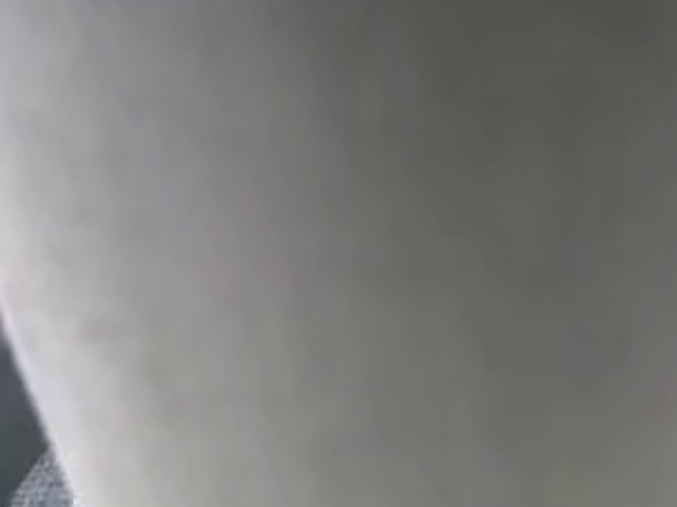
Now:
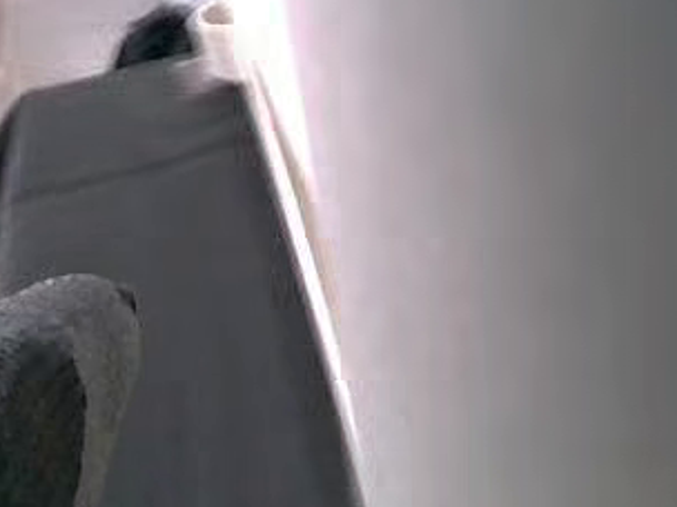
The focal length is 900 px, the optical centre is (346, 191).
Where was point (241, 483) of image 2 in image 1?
hidden
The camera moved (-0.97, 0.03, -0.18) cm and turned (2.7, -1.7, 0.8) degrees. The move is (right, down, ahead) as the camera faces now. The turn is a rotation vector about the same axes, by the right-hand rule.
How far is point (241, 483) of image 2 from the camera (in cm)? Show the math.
Match in image 1: hidden, so can't triangulate
Estimated depth ≈ 22.1 cm
